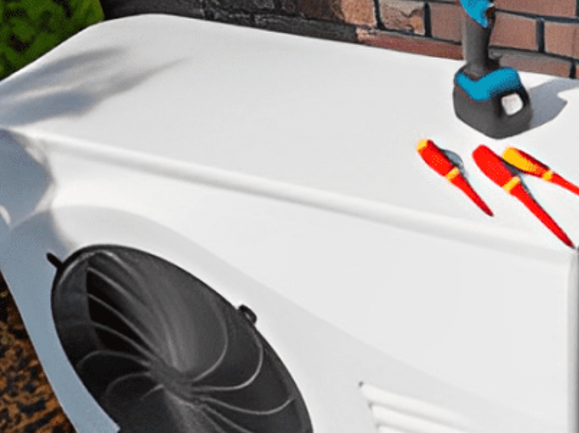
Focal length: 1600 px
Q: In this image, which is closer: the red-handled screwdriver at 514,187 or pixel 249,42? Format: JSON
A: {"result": "red-handled screwdriver at 514,187"}
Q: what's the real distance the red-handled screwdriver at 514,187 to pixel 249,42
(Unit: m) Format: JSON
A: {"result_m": 0.74}
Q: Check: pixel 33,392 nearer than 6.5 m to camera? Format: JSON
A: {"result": true}
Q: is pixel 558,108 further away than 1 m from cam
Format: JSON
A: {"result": true}
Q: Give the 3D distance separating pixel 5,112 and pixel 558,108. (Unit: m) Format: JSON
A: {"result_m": 0.88}
